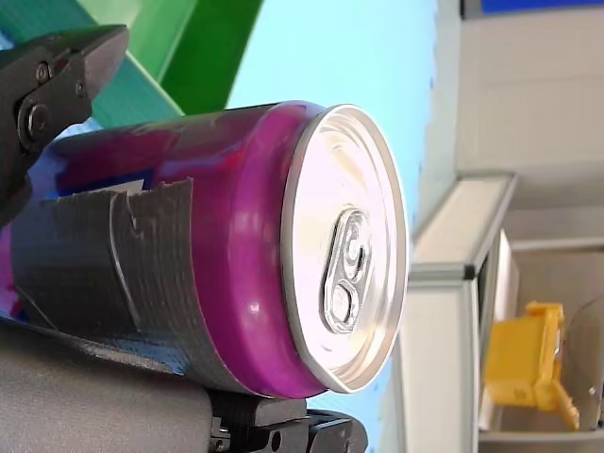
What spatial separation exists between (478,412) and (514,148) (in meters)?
0.969

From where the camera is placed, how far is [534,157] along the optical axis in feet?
7.157

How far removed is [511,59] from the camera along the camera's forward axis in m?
2.286

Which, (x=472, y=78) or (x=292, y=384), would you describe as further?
(x=472, y=78)

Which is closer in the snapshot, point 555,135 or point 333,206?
point 333,206

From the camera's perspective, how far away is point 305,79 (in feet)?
1.618

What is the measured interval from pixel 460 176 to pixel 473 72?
0.396 m

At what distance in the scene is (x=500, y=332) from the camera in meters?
1.855

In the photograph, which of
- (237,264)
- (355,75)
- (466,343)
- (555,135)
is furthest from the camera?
(555,135)

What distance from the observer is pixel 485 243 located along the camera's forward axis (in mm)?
1769

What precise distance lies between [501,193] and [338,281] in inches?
82.74

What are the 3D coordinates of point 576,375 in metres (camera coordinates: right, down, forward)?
(0.986, 0.580, 1.935)

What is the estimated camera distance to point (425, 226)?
197.6 cm

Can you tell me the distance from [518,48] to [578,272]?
835mm

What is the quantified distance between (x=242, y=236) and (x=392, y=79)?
56.8 cm

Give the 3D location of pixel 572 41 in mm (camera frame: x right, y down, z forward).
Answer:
(1070, -571, 2153)

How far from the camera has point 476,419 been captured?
1.676 m

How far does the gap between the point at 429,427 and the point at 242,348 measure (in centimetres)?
181.2

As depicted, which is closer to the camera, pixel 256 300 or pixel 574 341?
pixel 256 300

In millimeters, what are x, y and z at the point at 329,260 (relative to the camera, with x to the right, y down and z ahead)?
(9, 10, 113)

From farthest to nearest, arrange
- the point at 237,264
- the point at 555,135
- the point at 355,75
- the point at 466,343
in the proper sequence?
the point at 555,135
the point at 466,343
the point at 355,75
the point at 237,264

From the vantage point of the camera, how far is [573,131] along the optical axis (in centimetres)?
210.8

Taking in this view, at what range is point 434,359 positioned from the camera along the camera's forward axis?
169.1 cm
